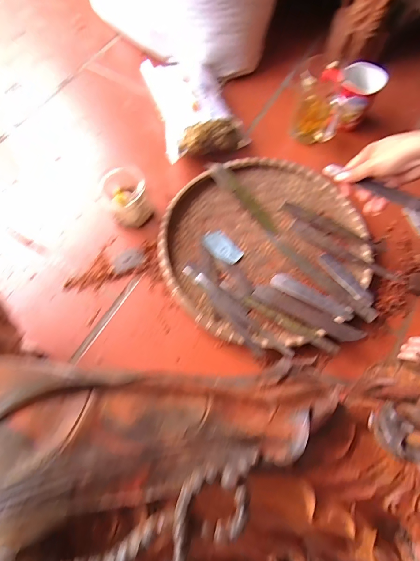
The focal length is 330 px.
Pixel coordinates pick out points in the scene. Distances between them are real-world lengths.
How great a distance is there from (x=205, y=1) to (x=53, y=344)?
67.1cm

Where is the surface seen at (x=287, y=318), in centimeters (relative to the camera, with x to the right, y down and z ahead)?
(11.7, 5.8, 49.2)

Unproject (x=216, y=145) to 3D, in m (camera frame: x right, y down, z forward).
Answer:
(0.013, -0.249, 0.606)

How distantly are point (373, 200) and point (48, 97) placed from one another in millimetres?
709

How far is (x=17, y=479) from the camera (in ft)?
0.60

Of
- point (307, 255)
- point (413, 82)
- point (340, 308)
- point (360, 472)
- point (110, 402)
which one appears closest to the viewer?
point (110, 402)

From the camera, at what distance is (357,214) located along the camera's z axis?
0.56 metres

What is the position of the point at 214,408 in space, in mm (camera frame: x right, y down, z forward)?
(3, 92, 233)

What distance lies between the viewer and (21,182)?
616mm

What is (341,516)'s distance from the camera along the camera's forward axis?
232mm

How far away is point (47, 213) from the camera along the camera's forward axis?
0.59m

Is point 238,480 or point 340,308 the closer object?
point 238,480

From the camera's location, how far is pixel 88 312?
517mm

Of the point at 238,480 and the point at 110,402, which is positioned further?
the point at 110,402

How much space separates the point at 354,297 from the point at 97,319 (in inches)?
15.77

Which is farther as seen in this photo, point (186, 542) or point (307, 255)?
point (307, 255)

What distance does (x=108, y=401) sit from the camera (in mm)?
220

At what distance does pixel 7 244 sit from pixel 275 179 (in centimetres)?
49.2

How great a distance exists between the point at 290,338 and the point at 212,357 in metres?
0.12

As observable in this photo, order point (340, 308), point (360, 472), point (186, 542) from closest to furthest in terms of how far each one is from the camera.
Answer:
point (186, 542) < point (360, 472) < point (340, 308)

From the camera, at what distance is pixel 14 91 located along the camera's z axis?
2.353 ft

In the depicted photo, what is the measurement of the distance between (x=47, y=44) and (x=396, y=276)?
0.95m

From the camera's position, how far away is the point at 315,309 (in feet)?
1.65
